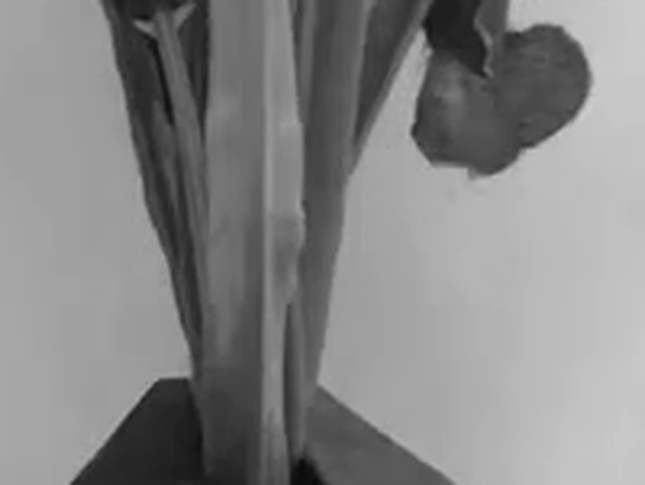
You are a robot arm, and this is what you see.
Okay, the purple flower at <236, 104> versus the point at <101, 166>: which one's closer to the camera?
The purple flower at <236, 104>
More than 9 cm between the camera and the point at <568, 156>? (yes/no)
Yes
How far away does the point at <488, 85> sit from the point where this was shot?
10.5 cm
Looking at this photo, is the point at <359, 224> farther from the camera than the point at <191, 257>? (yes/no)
Yes
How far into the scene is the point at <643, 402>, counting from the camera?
20.2 cm
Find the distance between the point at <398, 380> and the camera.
19.6 cm
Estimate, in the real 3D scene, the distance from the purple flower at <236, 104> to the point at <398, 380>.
11.6 cm
